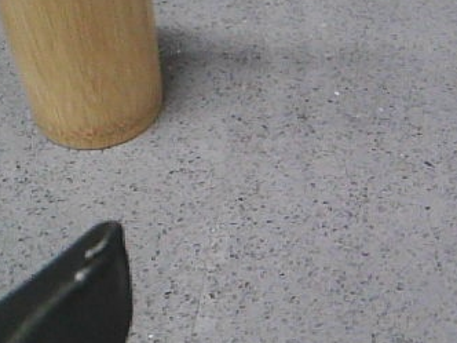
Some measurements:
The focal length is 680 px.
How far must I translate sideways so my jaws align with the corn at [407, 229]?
Not visible
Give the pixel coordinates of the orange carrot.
Orange carrot not visible
